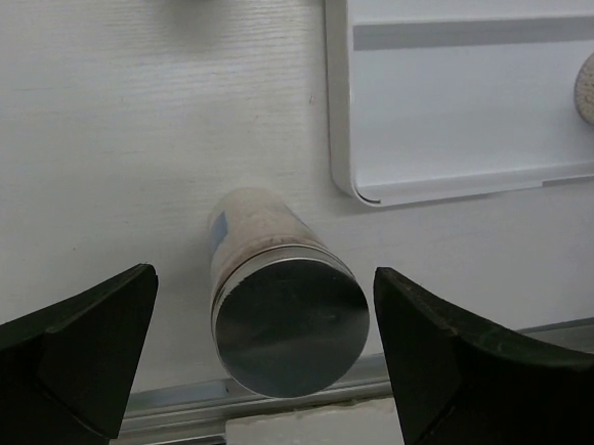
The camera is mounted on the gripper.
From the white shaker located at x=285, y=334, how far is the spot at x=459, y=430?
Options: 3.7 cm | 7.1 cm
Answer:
7.1 cm
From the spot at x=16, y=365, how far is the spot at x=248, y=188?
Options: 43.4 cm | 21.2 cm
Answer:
21.2 cm
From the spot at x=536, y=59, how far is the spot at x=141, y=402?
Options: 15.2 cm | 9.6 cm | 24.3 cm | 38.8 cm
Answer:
38.8 cm
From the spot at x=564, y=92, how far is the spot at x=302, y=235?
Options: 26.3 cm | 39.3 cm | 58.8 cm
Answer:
26.3 cm
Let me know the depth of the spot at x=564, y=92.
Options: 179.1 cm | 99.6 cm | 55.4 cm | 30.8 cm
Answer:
30.8 cm
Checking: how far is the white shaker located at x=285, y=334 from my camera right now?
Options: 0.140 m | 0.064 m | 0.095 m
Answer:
0.140 m
